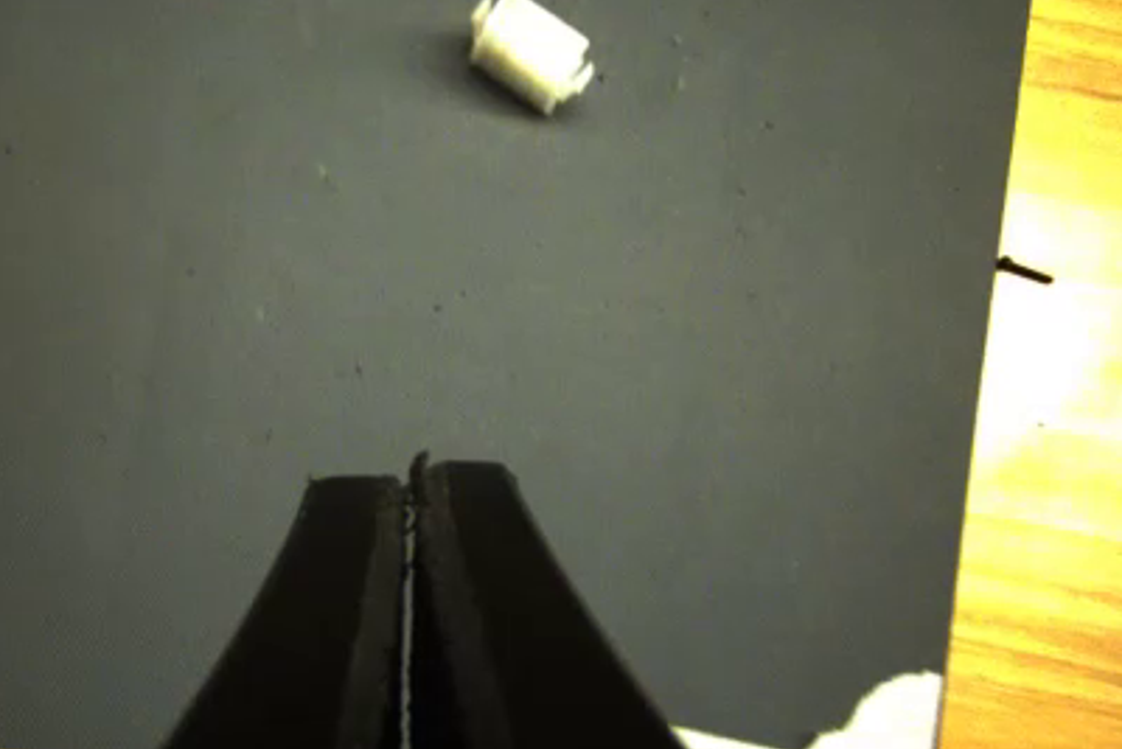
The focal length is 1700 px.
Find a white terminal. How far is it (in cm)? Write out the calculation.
Location: (525, 49)
Endpoints: (476, 12), (581, 87)
Span in pixels = √((581 - 476)² + (87 - 12)²) = 129 px
Actual span ≈ 2.4 cm
Depth = focal length × actual span / span in pixels = 1700 × 2.4 / 129 = 31.6 cm
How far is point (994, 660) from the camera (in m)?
0.316
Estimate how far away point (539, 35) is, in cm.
31.4
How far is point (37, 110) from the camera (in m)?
0.332
